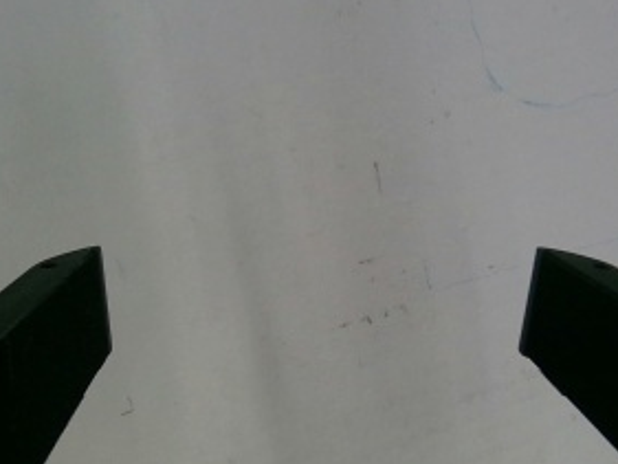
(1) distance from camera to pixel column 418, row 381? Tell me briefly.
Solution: Pixel column 418, row 381 appears at a camera distance of 0.232m.
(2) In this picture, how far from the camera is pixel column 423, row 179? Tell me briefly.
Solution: The depth of pixel column 423, row 179 is 0.231m.
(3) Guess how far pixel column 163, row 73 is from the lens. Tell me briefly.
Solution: Measured from the camera, pixel column 163, row 73 is 0.209m away.
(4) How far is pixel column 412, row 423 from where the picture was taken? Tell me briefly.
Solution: The z-distance from the camera to pixel column 412, row 423 is 0.231m.
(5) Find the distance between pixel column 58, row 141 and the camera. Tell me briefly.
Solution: In camera coordinates, pixel column 58, row 141 has a depth of 0.202m.
